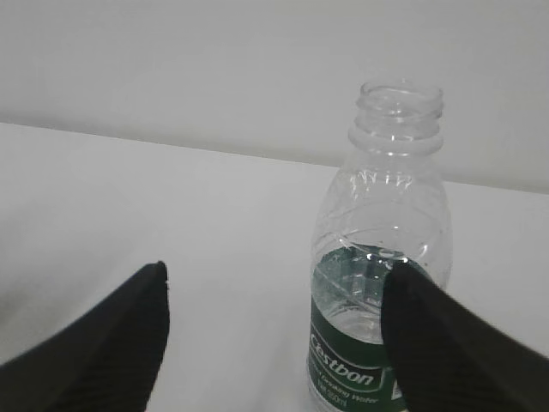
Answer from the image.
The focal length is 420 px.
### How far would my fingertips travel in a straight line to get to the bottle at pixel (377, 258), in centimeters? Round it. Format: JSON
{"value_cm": 6}

